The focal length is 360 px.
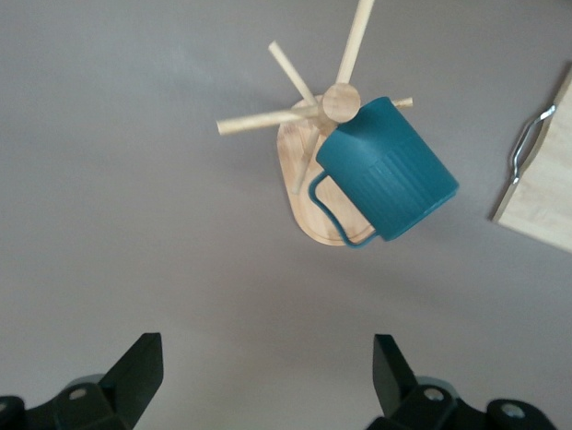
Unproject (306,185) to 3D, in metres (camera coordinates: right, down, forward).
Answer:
(0.030, -0.042, 0.522)

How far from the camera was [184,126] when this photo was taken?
20.19 inches

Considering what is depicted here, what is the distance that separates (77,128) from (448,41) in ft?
1.749

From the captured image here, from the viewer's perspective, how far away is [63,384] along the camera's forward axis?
61.0cm

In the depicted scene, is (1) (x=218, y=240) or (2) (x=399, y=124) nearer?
(2) (x=399, y=124)

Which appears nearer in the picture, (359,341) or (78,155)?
(78,155)

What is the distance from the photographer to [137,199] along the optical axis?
0.537m

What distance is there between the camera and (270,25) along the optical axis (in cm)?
48.2

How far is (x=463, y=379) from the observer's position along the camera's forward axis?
1.946 feet

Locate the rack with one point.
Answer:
(301, 161)

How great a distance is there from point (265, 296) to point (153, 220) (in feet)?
0.689

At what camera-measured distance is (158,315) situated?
1.896ft

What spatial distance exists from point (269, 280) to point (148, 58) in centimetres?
36.4

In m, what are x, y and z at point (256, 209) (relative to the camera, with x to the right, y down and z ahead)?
(-0.044, -0.009, 0.537)

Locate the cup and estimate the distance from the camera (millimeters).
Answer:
(389,170), 269 millimeters

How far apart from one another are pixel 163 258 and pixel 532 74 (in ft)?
1.960

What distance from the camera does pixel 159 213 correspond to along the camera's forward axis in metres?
0.541

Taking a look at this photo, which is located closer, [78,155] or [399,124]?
[399,124]

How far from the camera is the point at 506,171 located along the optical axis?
0.517 m
